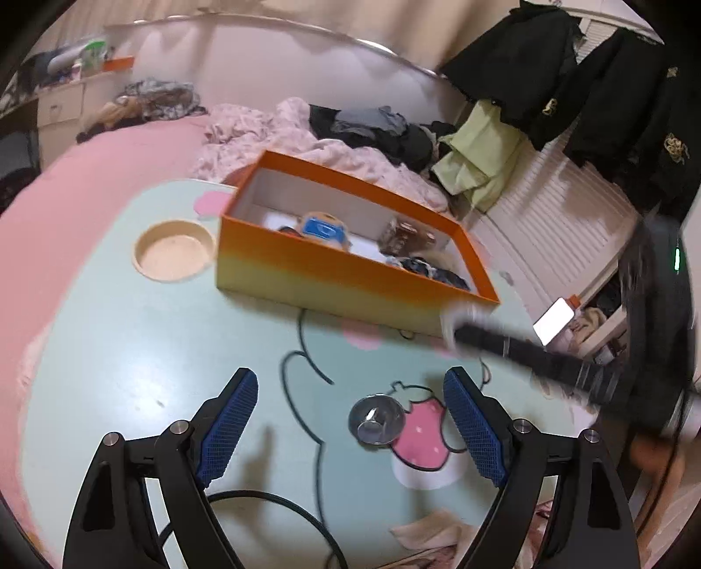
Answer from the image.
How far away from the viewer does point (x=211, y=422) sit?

7.0 cm or so.

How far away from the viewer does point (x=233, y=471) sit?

12.2 cm or so.

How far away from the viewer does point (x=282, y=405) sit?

16.5 cm or so.

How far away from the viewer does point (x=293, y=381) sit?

18.0 cm or so.

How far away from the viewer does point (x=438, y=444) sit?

19.0 cm or so.

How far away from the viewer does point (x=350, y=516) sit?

12.8 cm or so.

